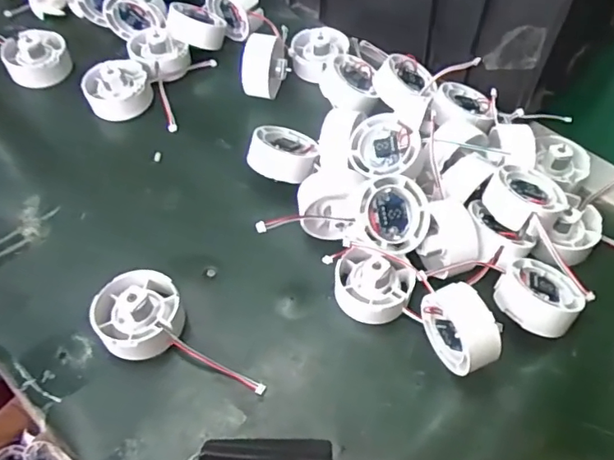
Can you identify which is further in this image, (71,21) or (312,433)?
(71,21)

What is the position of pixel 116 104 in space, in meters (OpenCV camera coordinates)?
(-0.170, -0.112, 0.508)

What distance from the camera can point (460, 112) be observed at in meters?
0.46

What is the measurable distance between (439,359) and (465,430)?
48mm

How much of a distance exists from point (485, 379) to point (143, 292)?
230mm

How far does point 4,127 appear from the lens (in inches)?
20.81

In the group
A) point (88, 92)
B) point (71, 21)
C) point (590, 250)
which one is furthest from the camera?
point (71, 21)

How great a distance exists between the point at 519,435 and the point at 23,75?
0.52m

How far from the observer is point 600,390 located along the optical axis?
0.35m

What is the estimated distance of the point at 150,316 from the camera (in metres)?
0.37

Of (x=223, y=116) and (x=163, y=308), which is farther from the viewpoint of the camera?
(x=223, y=116)

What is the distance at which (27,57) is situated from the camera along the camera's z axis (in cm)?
53.0

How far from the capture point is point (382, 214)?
370 mm

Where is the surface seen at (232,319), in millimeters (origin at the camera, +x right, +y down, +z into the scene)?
(-52, 63, 392)

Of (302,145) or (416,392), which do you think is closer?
(416,392)

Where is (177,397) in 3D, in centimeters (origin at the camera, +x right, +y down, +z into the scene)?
(-8.1, 10.6, 35.7)

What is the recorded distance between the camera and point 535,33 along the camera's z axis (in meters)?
0.42

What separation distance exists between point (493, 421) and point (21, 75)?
19.77 inches

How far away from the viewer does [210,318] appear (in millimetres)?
394

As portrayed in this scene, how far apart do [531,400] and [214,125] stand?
354 millimetres

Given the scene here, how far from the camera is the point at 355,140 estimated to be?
421 millimetres

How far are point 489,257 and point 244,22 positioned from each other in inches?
13.30

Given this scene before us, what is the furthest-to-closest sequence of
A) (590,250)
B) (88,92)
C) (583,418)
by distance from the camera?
(88,92) → (590,250) → (583,418)
